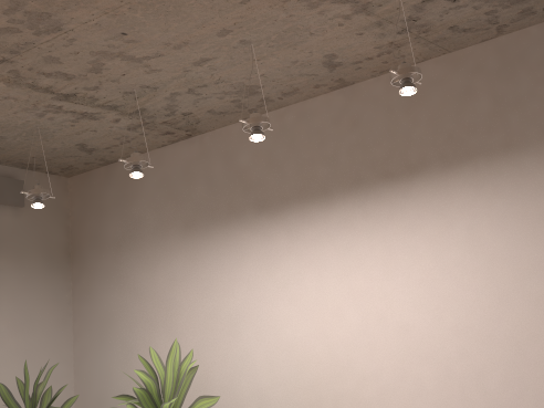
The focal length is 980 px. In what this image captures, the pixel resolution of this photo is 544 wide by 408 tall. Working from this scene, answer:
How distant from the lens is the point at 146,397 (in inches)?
189

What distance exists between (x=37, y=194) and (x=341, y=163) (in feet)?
5.64

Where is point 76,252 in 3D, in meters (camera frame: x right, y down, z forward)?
(-1.32, 0.33, 6.61)

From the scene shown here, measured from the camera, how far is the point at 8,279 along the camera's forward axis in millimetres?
6226

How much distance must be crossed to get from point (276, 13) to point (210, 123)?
156 cm

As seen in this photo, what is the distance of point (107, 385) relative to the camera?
6233 mm

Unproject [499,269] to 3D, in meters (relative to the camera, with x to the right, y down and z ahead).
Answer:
(1.07, 0.31, 4.56)

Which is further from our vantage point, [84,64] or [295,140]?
[295,140]

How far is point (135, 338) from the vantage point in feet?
20.1

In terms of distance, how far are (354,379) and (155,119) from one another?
1882 millimetres

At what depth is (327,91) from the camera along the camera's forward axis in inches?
211

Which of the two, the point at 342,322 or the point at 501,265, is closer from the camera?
the point at 501,265

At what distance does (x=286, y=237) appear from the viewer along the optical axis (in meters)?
5.43

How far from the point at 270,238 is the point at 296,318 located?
19.6 inches

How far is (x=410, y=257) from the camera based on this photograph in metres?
4.89

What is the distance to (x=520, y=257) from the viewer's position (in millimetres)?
4500

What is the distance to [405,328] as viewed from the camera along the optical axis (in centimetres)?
485

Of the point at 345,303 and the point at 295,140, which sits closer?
the point at 345,303

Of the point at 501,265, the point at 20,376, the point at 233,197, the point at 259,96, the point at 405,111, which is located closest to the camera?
the point at 501,265

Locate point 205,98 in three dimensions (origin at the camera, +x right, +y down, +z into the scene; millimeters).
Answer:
(-364, -573, 5348)

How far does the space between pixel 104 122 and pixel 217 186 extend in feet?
2.49

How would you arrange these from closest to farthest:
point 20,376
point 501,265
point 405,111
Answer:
point 501,265
point 405,111
point 20,376

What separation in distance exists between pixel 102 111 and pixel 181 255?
105 centimetres
